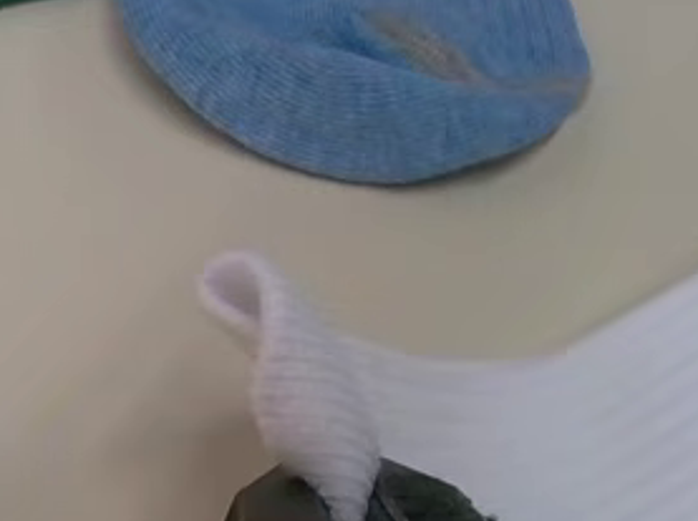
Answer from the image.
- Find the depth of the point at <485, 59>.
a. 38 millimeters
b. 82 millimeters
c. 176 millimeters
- c.
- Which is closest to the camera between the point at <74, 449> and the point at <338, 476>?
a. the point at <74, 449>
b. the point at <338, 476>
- b.
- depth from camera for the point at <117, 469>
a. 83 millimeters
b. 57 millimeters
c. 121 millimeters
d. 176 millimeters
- c.
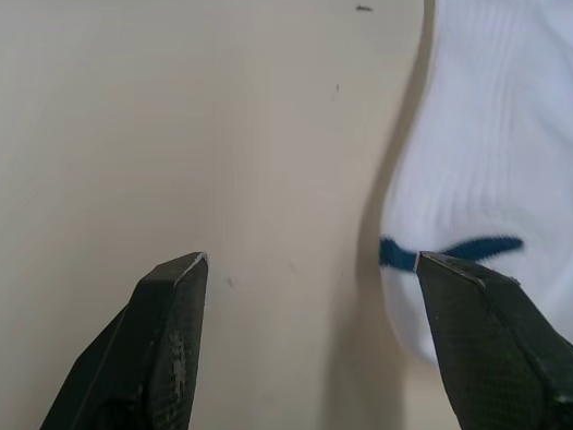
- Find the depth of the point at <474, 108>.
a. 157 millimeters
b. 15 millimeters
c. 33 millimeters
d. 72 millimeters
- a.
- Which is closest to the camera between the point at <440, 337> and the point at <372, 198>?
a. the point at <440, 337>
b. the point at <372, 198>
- a.
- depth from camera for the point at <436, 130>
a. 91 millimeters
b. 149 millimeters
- b.
